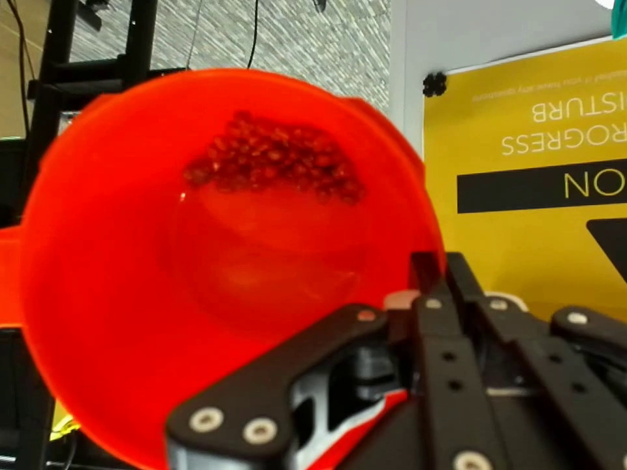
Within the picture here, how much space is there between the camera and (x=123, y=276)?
187 millimetres

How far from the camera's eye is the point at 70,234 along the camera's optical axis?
0.169 metres

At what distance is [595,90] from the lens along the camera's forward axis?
0.864 metres

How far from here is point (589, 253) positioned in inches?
34.21

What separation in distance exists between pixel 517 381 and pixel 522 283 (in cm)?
91.9

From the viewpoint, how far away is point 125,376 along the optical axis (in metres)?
0.180

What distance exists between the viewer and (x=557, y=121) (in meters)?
0.903

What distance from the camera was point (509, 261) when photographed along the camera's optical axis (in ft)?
3.124

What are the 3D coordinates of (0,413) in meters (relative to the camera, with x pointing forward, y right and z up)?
(1.355, -0.829, -0.476)

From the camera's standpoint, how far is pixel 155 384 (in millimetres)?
185

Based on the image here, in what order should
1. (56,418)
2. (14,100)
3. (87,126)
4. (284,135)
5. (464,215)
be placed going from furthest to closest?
(14,100) → (56,418) → (464,215) → (284,135) → (87,126)

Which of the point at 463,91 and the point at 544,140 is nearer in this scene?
the point at 544,140

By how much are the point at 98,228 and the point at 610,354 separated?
0.164 m

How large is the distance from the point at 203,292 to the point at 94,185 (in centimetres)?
6.3

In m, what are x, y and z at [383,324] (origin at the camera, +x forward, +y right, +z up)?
(0.118, 0.017, -0.022)

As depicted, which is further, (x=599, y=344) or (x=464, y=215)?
(x=464, y=215)

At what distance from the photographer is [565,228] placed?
2.931 feet

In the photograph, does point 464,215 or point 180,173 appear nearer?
point 180,173

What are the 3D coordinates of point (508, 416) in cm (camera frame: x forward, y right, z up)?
(8.7, 3.7, -3.4)

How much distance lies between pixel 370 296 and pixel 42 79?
1437 millimetres

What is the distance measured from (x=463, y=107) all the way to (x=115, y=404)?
3.298 feet

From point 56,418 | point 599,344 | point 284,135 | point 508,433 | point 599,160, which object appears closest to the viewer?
point 508,433

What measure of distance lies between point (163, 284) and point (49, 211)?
5.3 cm
